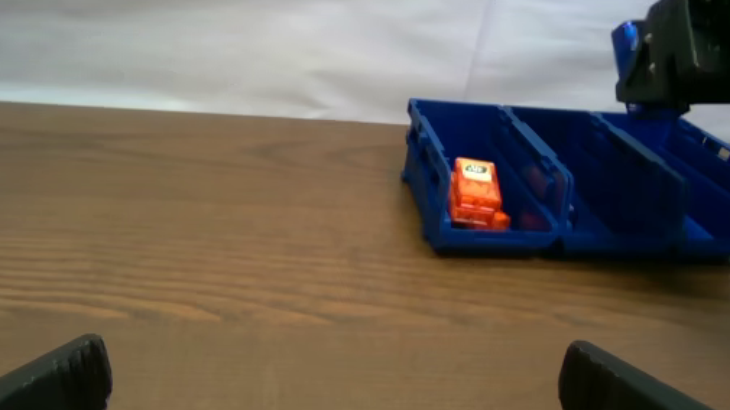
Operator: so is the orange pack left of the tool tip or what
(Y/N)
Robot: N.
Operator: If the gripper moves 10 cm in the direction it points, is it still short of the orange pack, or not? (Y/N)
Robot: Y.
